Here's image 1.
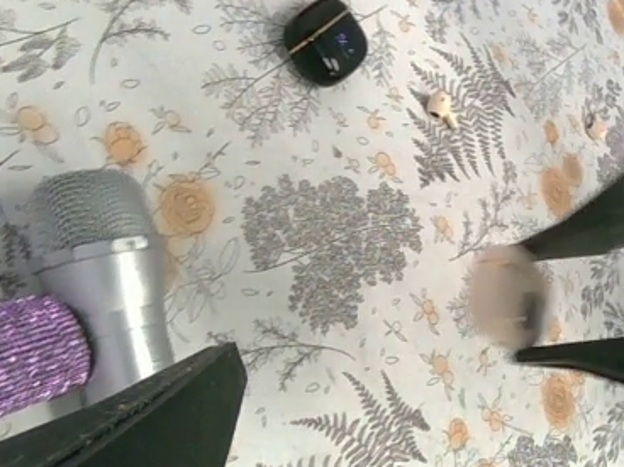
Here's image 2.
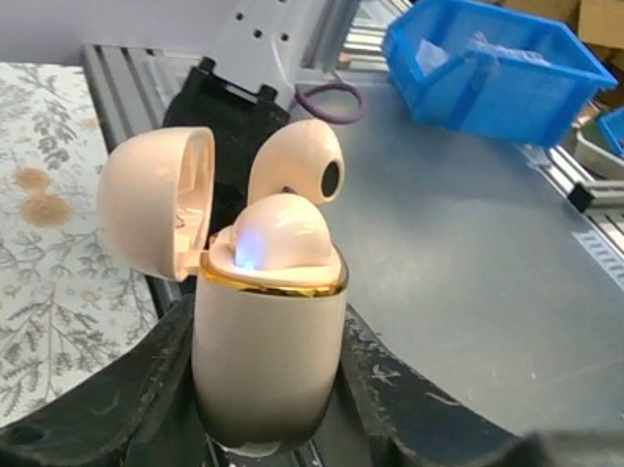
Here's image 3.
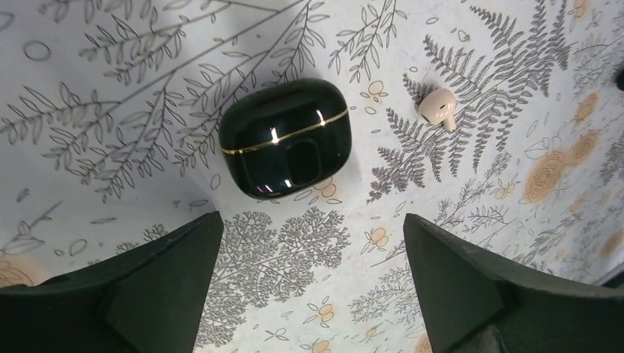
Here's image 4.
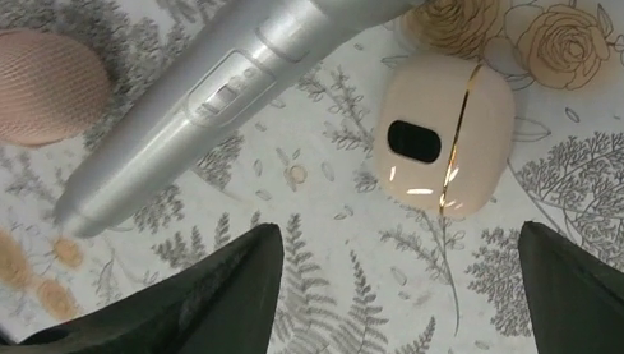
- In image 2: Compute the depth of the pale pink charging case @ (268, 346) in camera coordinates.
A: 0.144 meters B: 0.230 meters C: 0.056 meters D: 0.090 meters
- D
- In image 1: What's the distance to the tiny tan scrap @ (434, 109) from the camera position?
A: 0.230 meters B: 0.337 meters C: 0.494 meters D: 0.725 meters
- C
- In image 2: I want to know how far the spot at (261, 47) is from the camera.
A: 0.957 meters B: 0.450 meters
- B
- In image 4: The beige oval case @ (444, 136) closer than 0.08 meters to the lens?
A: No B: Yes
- A
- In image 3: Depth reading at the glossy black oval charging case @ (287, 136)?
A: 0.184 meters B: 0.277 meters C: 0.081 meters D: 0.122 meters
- D
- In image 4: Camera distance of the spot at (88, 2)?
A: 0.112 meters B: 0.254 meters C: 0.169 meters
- B
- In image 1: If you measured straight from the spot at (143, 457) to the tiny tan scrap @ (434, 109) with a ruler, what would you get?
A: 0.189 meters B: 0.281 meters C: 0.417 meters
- C
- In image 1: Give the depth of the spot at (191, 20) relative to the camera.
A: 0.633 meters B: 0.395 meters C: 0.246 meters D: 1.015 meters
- B
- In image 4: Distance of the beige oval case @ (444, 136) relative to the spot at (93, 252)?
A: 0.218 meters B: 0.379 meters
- A
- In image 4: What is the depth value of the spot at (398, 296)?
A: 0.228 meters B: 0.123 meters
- A
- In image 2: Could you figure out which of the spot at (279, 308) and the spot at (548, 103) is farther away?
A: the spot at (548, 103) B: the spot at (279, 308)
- A
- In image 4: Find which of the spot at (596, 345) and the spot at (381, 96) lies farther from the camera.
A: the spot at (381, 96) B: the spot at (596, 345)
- A
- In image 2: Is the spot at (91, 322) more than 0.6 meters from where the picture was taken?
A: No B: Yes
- A
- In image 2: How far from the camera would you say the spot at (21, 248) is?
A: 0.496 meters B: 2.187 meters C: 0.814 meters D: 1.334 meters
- A
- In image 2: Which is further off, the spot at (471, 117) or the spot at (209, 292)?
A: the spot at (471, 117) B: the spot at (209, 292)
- A
